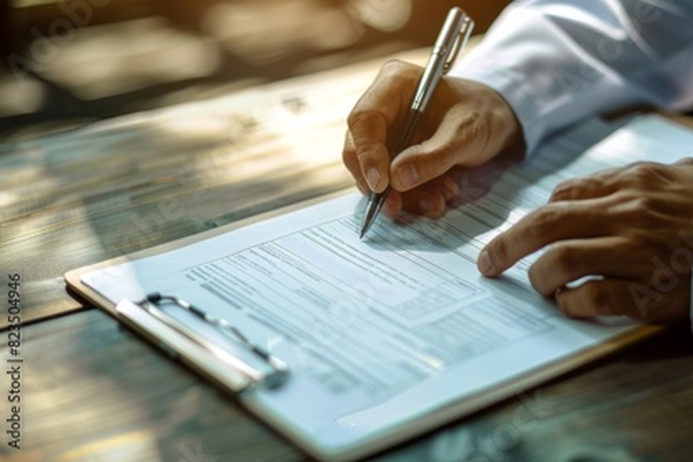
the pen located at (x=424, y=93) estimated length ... 15.1 centimetres.
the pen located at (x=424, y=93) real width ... 0.9 centimetres.
